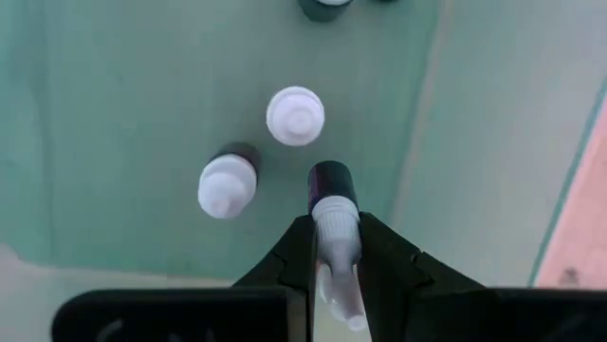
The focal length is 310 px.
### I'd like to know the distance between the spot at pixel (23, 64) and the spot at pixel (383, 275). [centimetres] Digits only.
14.4

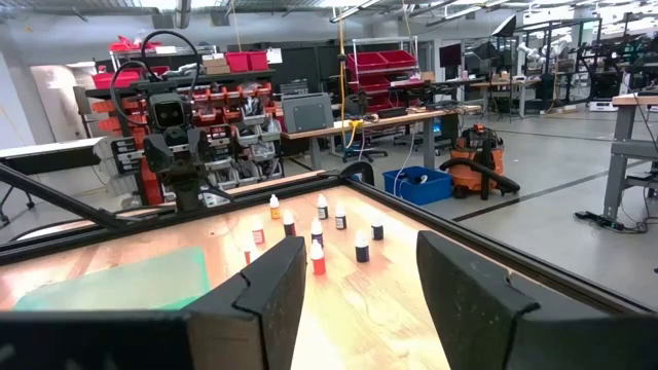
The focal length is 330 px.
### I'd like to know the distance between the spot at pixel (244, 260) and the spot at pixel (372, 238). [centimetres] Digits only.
20.7

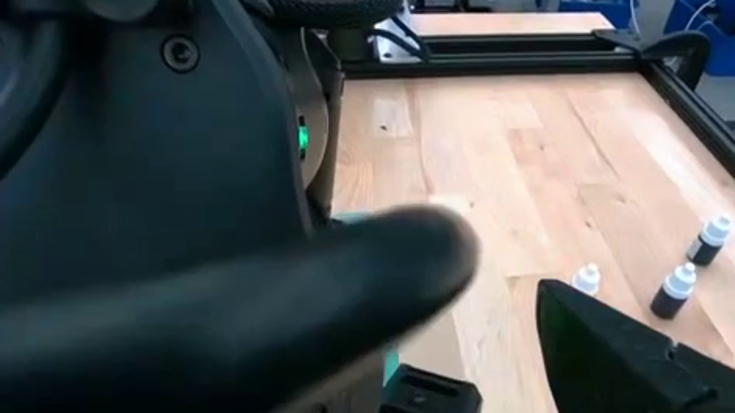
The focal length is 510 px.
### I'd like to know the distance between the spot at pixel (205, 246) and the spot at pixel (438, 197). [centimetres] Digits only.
37.9

